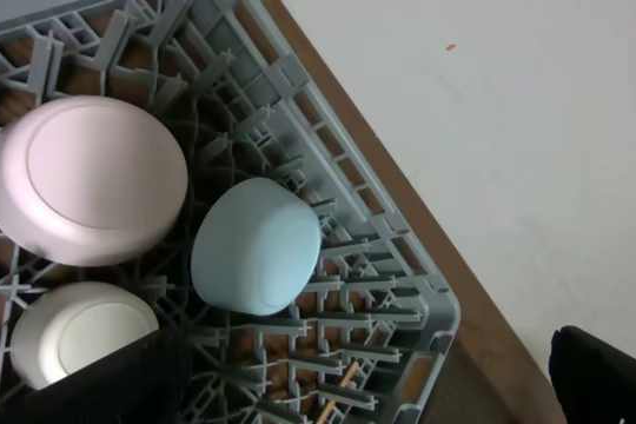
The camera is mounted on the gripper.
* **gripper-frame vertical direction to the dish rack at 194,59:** Up.
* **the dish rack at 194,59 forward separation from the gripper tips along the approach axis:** 34.3 cm.
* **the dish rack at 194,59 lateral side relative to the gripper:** Left.
